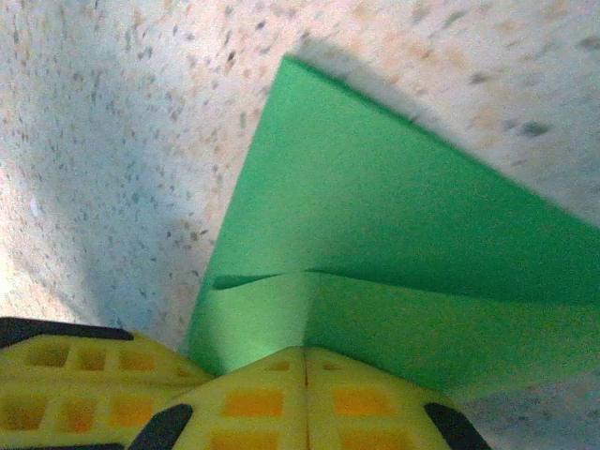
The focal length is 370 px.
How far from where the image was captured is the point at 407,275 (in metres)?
0.07

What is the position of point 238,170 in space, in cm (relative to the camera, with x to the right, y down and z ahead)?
(-1.6, -1.5, 9.3)

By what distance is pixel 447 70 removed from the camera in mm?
61

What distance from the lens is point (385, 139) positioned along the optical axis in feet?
0.22

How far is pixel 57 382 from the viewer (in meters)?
0.09

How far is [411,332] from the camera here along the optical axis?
72 millimetres

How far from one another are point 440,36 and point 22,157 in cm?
17.9

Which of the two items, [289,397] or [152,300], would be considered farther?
[152,300]

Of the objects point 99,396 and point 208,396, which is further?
point 99,396

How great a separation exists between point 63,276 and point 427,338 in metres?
0.17

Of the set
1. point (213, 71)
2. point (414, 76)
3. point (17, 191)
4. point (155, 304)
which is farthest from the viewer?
point (17, 191)

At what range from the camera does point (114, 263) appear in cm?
13.8

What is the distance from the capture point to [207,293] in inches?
4.25

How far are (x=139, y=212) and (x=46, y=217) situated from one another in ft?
0.24

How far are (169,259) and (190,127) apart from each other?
0.04 m

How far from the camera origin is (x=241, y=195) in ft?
0.30

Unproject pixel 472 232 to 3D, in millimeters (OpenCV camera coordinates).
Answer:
(30, 1, 63)

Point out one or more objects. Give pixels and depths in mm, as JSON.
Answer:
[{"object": "sheet", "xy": [394, 253], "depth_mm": 72}]
